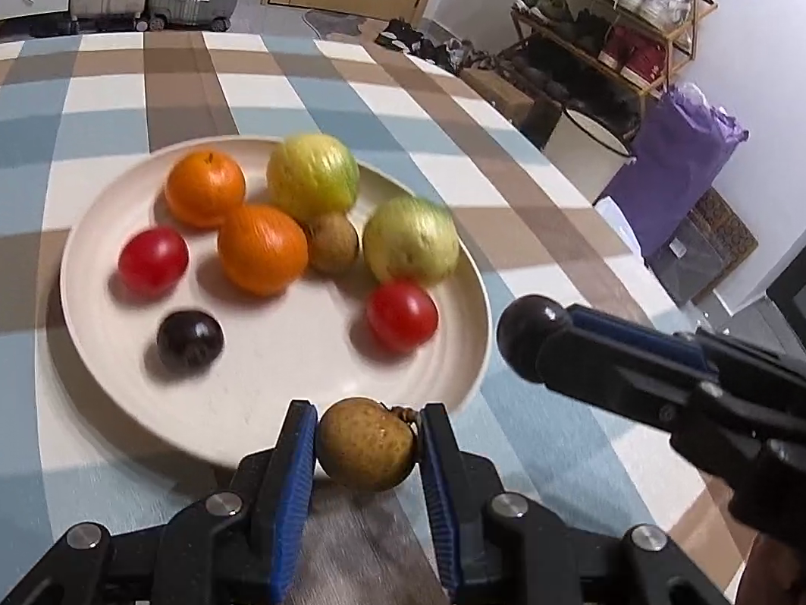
Operator: For my depth test, please say which of the red tomato near (403,317) and the shoe rack is the farther object.
A) the red tomato
B) the shoe rack
Robot: B
Operator: For a two-finger grasp, how wide is the red tomato near (403,317)?
A) 18 mm
B) 34 mm
Robot: B
Operator: Distance of the cream plate from the lens?
A) 144 mm
B) 240 mm
Robot: B
